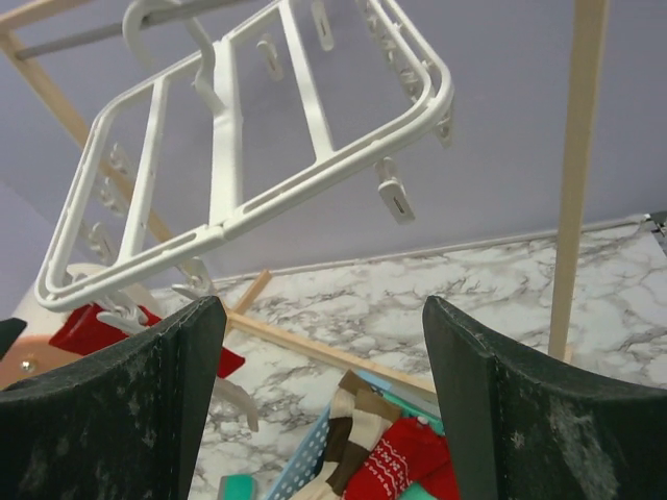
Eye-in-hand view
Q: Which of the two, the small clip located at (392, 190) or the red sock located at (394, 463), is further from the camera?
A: red sock
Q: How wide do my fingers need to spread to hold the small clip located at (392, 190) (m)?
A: 0.017
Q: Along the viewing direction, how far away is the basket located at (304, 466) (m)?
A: 0.540
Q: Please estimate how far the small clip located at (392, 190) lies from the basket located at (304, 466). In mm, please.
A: 428
